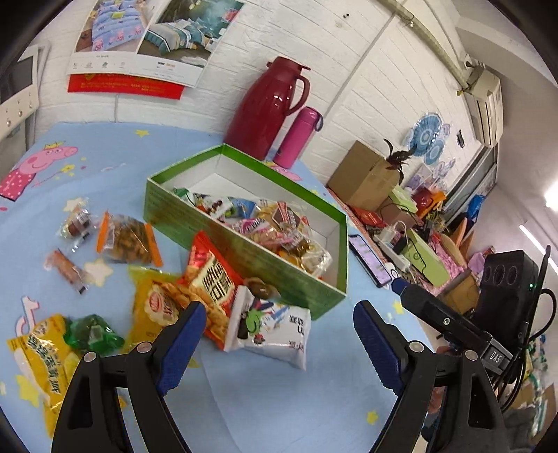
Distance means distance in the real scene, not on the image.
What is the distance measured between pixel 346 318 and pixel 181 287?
274 millimetres

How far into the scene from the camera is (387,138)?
0.890 meters

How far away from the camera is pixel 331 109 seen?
2.256ft

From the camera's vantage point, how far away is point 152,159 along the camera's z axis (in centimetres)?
38.5

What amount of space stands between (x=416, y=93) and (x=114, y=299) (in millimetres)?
1280

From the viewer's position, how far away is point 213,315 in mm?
197

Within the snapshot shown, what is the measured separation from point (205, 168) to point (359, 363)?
17.61 inches

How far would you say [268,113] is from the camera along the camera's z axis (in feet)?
1.690

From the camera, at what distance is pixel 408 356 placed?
2.53 inches

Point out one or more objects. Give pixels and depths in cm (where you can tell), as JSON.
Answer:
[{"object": "white bag", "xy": [270, 328], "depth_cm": 22.5}, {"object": "green box", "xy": [223, 223]}]

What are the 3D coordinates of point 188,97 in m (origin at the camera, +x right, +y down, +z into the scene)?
(-0.268, -0.432, 0.485)

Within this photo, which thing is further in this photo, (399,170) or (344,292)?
(399,170)

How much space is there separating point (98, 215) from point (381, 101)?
3.388ft

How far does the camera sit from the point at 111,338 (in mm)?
144

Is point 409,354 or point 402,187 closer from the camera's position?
point 409,354

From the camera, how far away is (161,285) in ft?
0.595

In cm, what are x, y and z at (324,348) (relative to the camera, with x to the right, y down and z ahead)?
(6.5, 15.0, 27.9)

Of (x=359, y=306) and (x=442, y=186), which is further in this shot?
(x=442, y=186)
